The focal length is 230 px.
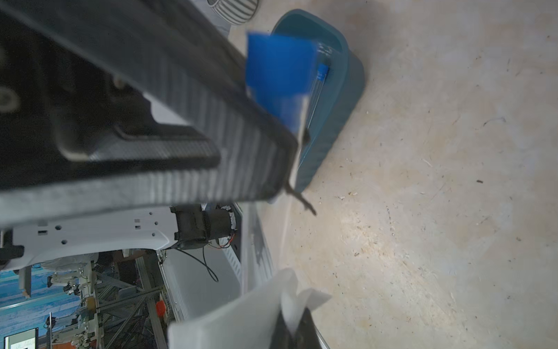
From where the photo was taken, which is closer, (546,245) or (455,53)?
(546,245)

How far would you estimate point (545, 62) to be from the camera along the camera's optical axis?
0.184 m

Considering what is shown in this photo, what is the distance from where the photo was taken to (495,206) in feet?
0.681

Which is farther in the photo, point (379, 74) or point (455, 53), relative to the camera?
point (379, 74)

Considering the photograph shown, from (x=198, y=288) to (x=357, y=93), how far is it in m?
0.651

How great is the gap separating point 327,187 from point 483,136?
0.639 ft

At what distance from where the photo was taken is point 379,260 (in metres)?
0.294

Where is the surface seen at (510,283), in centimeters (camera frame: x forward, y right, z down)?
(19.9, 21.5, 9.4)

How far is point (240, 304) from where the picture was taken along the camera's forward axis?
0.086m

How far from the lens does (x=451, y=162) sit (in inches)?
9.22

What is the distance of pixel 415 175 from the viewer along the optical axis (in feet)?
0.857

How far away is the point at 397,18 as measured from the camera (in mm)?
276

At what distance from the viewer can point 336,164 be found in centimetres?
34.3

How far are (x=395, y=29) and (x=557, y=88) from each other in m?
0.164

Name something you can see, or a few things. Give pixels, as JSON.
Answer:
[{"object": "white wipe", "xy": [236, 331]}]

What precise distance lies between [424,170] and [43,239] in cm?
44.6

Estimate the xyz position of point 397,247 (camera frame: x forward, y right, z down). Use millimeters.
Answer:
(276, 147, 84)

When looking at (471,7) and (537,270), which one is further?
(471,7)
